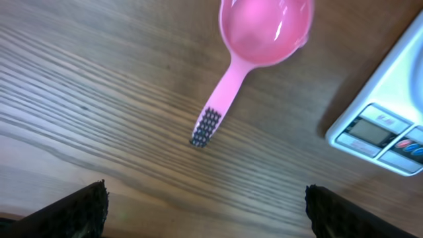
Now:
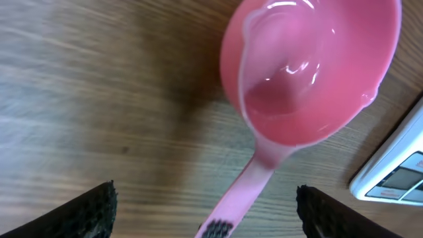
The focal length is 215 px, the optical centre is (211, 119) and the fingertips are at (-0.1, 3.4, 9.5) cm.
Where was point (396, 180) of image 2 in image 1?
[362, 132]
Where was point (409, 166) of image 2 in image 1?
[370, 119]
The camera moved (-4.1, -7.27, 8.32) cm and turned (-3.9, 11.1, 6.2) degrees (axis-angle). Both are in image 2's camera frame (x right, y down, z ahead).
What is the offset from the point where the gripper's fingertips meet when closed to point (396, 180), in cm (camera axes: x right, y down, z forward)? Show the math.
Match in image 1: (362, 132)
Lens distortion: small
Without the rotation = (362, 132) rotated by (3.9, -11.1, -6.2) degrees = (306, 104)
Shift in x = 306 - 396 = -90 px
Pixels from centre = 306 - 211 = 95 px
Depth = (focal length * move right - pixels from centre * move ahead) / shift = (215 * (-4.1) - 95 * 8.32) / (-90) = (-881.5 - 790.4) / (-90) = -1671.9 / (-90) = 18.6 cm
Right of the camera ≈ 16.2 cm
Down from the camera ≈ 5.4 cm
From the fingertips = (right, down, depth) - fingertips = (16.2, 5.4, 18.6) - (-0.1, 3.4, 9.5) = (16.3, 2.0, 9.1) cm
Would the fingertips close on that exact spot? no
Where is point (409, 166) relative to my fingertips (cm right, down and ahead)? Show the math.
Match in image 1: (370, 119)
Lens distortion: small
Without the rotation = (370, 119) rotated by (3.9, -11.1, -6.2) degrees = (312, 92)
Shift in x = 312 - 409 = -97 px
Pixels from centre = 312 - 211 = 101 px
Depth = (focal length * move right - pixels from centre * move ahead) / shift = (215 * (-4.1) - 101 * 8.32) / (-97) = (-881.5 - 840.32) / (-97) = -1721.82 / (-97) = 17.8 cm
Right of the camera ≈ 16.6 cm
Down from the camera ≈ 3.9 cm
From the fingertips = (right, down, depth) - fingertips = (16.6, 3.9, 17.8) - (-0.1, 3.4, 9.5) = (16.7, 0.5, 8.3) cm
Would the fingertips close on that exact spot? no
